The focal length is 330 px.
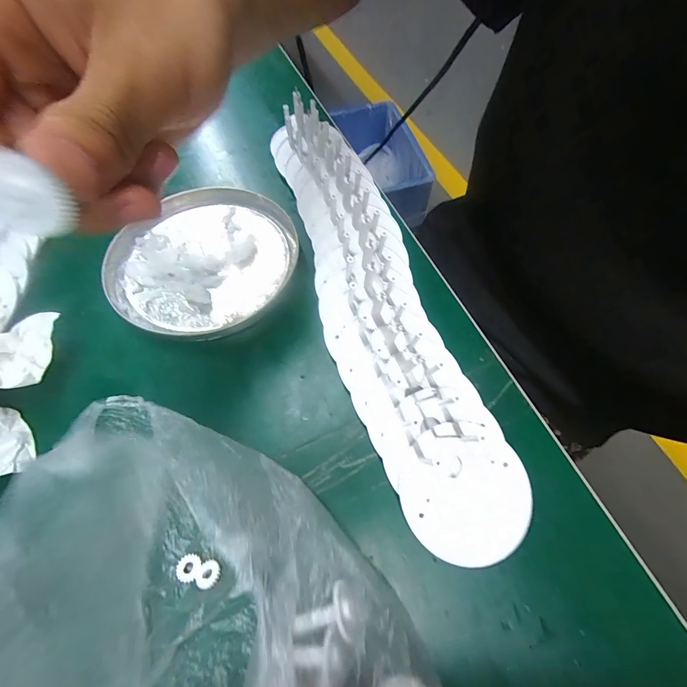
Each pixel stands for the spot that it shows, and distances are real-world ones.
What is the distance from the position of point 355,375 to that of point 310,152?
0.195 meters

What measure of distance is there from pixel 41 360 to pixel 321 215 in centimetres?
19.0

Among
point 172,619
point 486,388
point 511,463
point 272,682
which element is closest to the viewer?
point 272,682

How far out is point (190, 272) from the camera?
0.226 m

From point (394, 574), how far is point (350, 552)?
0.029 m

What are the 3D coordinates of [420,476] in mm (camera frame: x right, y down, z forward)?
(37, 65, 161)

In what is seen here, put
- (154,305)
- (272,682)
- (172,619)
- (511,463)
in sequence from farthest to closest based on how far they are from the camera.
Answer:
(154,305)
(511,463)
(172,619)
(272,682)

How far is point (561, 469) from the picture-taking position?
0.564ft

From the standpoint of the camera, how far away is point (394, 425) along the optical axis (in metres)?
0.172

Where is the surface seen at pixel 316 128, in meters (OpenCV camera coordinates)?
(-0.022, -0.177, 0.273)

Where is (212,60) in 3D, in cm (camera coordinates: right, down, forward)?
(-4.5, -9.8, 11.5)

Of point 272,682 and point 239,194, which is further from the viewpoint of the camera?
point 239,194

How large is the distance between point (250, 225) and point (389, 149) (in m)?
1.170

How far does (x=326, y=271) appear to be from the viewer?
219 millimetres

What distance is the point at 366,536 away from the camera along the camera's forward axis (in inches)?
6.21

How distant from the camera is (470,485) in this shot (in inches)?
6.37

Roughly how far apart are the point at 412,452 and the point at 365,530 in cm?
4.3

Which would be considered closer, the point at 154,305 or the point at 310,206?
the point at 154,305

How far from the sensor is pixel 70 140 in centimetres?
8.9

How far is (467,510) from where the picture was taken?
15.8cm

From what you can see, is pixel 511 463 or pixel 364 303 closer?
pixel 511 463

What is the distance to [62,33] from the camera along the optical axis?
93 mm
